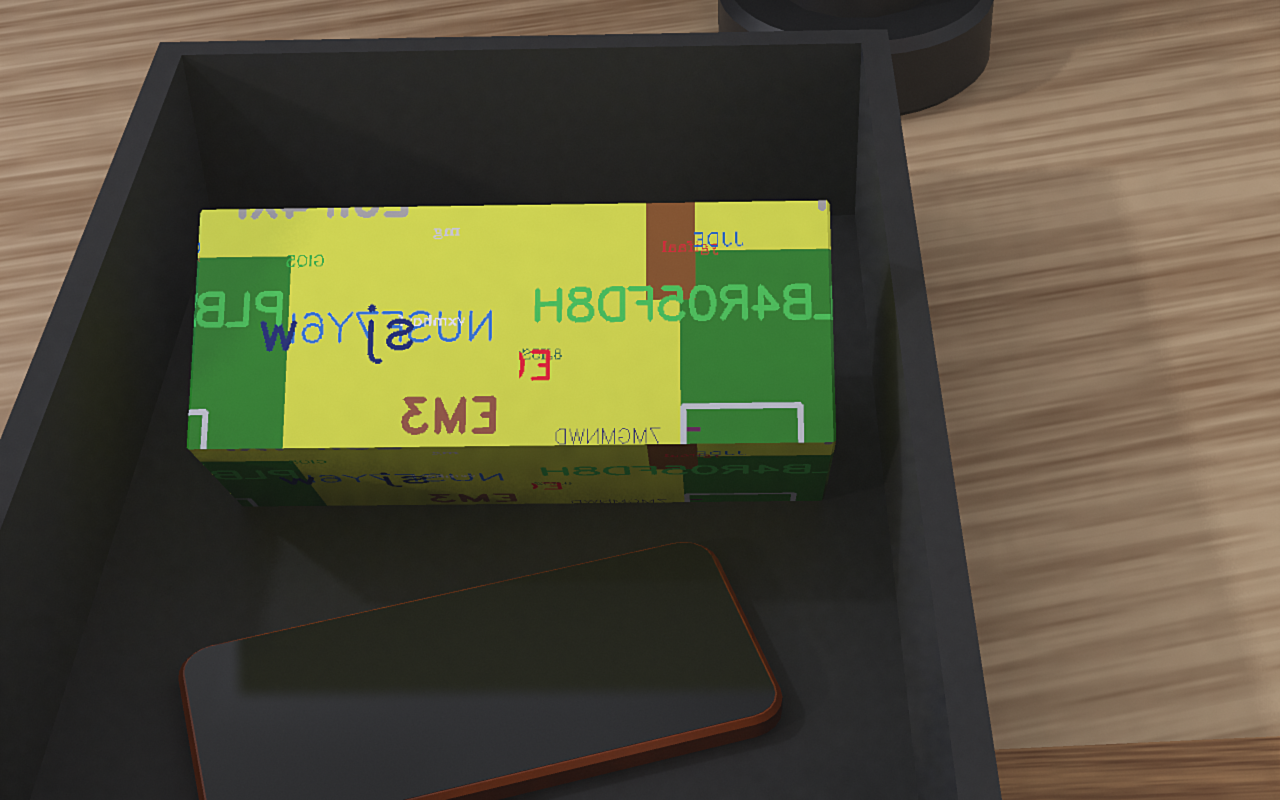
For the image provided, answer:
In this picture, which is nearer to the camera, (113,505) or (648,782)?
(648,782)

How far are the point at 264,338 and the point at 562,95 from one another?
193mm

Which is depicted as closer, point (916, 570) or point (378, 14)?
point (916, 570)

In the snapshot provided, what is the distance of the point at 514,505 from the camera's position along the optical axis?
667 millimetres

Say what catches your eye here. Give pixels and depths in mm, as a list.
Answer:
- phone (485, 687): 594 mm

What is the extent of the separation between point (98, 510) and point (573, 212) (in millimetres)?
172

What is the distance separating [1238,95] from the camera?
856mm

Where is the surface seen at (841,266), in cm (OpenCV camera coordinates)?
(7.2, -4.8, 76.4)

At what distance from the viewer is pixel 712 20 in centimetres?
91.8

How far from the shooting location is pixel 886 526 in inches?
25.75

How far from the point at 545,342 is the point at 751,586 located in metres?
0.098

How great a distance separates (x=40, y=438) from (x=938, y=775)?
0.863 feet

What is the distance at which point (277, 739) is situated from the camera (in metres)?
0.581

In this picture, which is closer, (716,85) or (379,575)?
(379,575)

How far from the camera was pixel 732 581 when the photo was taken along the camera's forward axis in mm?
637

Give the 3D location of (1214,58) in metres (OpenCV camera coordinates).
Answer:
(0.238, -0.141, 0.880)

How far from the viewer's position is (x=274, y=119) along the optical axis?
0.769 meters

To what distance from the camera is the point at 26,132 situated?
86.2cm
